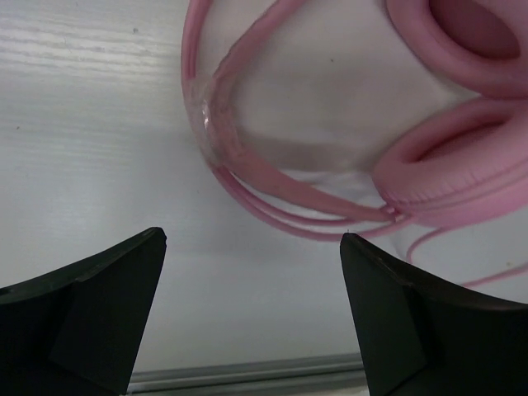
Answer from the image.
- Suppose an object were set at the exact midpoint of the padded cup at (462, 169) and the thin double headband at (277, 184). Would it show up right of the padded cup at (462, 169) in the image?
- No.
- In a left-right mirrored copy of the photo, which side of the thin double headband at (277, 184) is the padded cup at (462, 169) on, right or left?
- Left.
